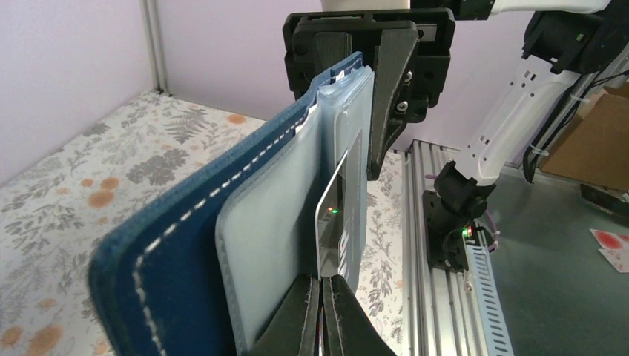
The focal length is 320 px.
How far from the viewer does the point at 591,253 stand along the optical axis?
0.650 m

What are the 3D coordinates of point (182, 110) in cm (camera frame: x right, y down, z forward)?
(-33.8, -16.8, 81.2)

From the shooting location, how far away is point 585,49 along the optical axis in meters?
0.375

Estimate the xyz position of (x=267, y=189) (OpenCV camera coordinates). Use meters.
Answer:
(-0.010, 0.003, 0.069)

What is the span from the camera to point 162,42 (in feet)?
2.749

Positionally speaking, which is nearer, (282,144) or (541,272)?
(282,144)

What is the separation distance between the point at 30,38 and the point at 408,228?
2.448 feet

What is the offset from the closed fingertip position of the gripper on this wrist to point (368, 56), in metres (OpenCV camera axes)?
(0.029, -0.104, 0.090)

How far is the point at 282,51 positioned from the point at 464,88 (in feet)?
1.490

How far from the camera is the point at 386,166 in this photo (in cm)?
77.3

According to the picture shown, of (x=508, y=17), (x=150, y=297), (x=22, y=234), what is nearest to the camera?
(x=150, y=297)

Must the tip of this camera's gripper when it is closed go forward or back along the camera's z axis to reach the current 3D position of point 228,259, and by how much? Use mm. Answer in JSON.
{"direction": "back", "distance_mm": 37}

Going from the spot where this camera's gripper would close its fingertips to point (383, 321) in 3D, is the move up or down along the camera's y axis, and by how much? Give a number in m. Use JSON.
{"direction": "down", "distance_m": 0.181}

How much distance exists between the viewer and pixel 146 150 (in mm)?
678

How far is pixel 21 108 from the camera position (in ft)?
1.808

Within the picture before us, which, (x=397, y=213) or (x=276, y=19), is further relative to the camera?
(x=276, y=19)

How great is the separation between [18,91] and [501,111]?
0.781m

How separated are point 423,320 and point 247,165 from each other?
1.671 feet

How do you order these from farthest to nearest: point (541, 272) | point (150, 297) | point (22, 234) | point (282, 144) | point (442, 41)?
1. point (541, 272)
2. point (22, 234)
3. point (442, 41)
4. point (282, 144)
5. point (150, 297)

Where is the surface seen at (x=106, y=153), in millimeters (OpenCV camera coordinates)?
(-429, -49, 653)

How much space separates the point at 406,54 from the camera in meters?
0.168

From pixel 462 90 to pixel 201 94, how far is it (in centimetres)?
69.6

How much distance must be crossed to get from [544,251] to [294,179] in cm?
73.2

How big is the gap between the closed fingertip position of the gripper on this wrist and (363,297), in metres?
0.440

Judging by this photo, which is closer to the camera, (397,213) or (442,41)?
(442,41)

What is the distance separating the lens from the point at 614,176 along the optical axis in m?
0.813

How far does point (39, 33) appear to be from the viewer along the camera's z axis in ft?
1.792
